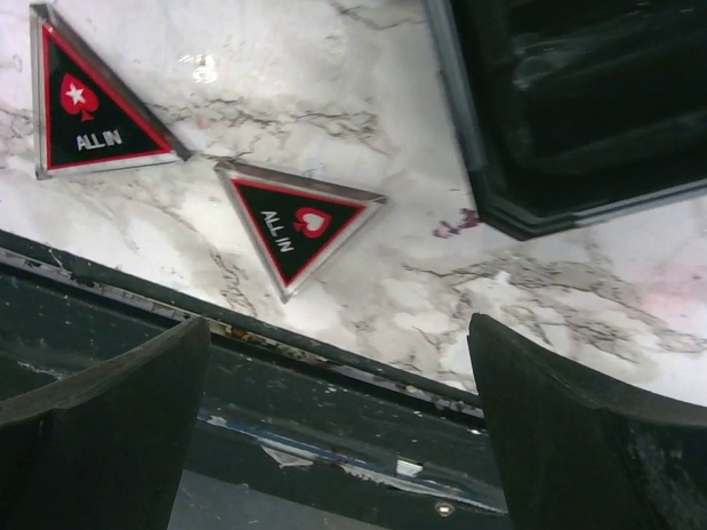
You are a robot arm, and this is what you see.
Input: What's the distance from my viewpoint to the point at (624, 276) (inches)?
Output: 7.6 inches
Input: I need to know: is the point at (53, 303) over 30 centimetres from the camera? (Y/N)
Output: N
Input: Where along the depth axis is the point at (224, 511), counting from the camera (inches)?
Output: 13.1 inches
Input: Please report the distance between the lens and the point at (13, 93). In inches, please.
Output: 7.2 inches
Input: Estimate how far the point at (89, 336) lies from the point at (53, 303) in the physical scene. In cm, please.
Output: 2.7 centimetres
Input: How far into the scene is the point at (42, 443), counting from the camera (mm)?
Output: 70 millimetres
